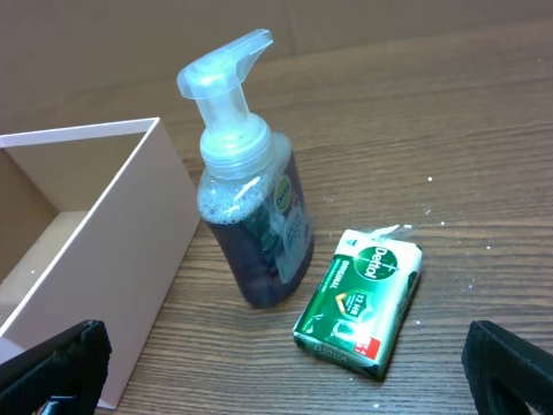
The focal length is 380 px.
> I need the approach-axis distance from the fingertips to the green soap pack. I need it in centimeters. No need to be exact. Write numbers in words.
eleven centimetres
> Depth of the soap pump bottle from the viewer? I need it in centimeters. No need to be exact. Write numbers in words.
twenty-one centimetres
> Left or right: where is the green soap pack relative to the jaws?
right
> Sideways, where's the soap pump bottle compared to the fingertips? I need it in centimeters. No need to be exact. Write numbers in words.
two centimetres to the left
